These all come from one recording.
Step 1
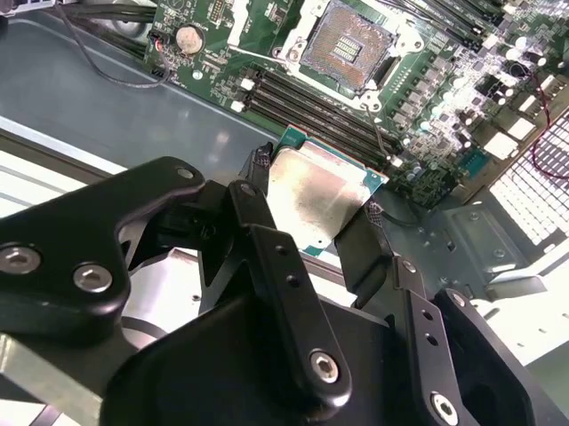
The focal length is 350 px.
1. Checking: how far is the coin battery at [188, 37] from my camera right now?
Depth: 27.0 cm.
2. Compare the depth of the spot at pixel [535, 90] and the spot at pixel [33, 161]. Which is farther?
The spot at pixel [535, 90] is further away.
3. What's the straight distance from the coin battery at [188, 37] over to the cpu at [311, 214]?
roughly 19.7 cm
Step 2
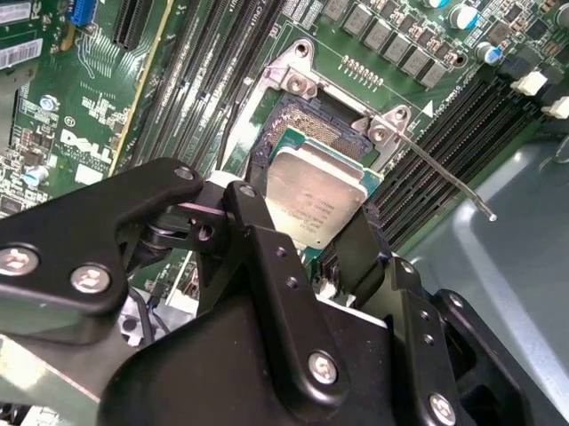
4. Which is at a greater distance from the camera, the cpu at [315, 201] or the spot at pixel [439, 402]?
My answer is the cpu at [315, 201].
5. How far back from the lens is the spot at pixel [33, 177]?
That's 18.5 cm.
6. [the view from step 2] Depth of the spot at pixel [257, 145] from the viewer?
That's 17.8 cm.
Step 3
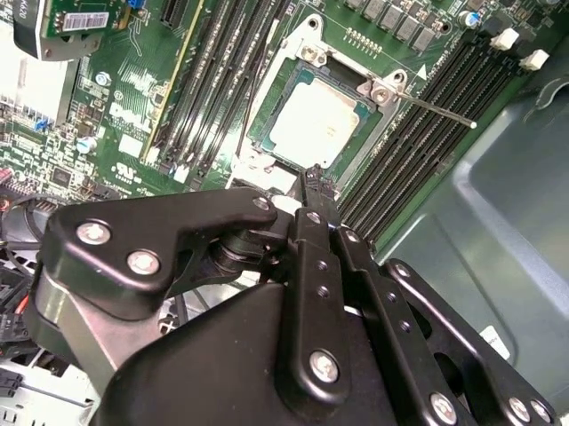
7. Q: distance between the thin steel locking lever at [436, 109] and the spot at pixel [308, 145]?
Roughly 7.6 cm.
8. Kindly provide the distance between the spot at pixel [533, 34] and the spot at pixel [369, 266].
I'd say 16.5 cm.
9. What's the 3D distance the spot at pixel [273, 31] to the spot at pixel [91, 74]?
Around 10.9 cm, point to point.
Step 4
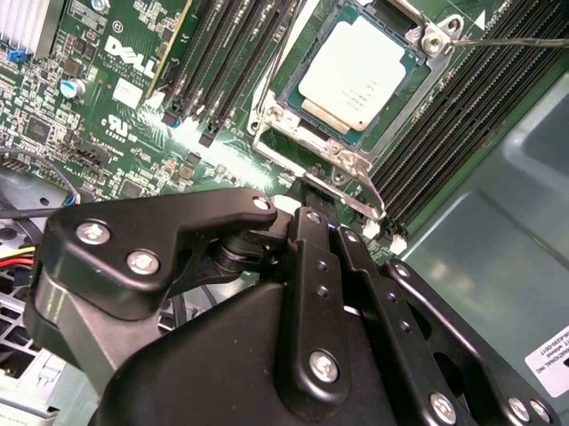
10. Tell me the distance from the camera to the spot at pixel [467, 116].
18.7 cm.
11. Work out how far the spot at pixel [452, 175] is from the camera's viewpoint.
It's roughly 20.2 cm from the lens.
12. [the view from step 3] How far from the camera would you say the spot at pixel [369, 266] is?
The spot at pixel [369, 266] sits about 11.7 cm away.
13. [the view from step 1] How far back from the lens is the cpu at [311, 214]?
Depth: 15.6 cm.
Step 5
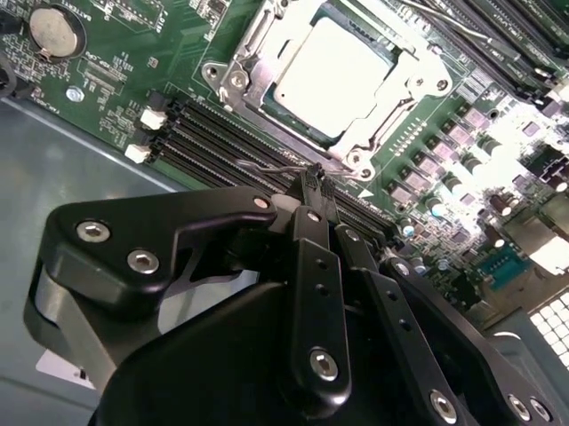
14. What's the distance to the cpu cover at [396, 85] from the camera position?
It's 16.1 cm away.
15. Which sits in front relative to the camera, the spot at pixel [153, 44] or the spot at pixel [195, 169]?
The spot at pixel [153, 44] is closer.
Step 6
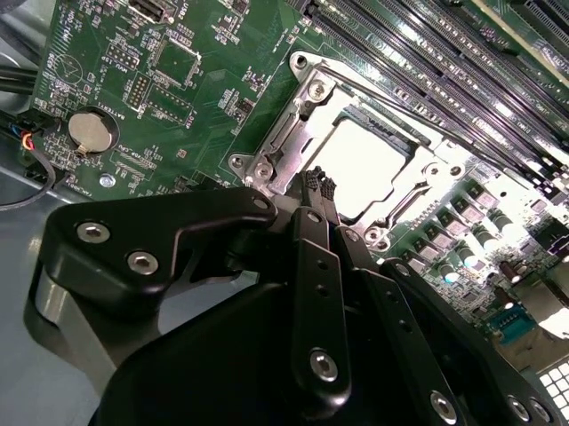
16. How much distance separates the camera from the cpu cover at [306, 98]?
It's about 15.3 cm away.
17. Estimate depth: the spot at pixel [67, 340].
The spot at pixel [67, 340] sits about 7.4 cm away.
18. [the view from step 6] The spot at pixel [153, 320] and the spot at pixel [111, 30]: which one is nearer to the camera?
Should be the spot at pixel [153, 320].
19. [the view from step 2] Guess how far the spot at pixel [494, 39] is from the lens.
Depth: 14.5 cm.
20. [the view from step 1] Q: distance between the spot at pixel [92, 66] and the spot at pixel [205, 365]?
Around 27.0 cm.
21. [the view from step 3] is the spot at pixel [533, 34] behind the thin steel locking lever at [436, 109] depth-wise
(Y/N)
Y
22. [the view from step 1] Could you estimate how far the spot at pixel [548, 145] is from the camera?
That's 27.2 cm.
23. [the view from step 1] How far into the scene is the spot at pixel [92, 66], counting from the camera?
About 25.8 cm.
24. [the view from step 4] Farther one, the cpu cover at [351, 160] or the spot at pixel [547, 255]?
The cpu cover at [351, 160] lies farther out.
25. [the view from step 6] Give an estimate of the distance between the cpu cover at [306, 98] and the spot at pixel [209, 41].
Around 4.7 cm, point to point.
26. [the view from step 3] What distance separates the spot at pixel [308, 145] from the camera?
Roughly 21.0 cm from the viewpoint.
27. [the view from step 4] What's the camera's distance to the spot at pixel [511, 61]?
Estimated at 17.4 cm.
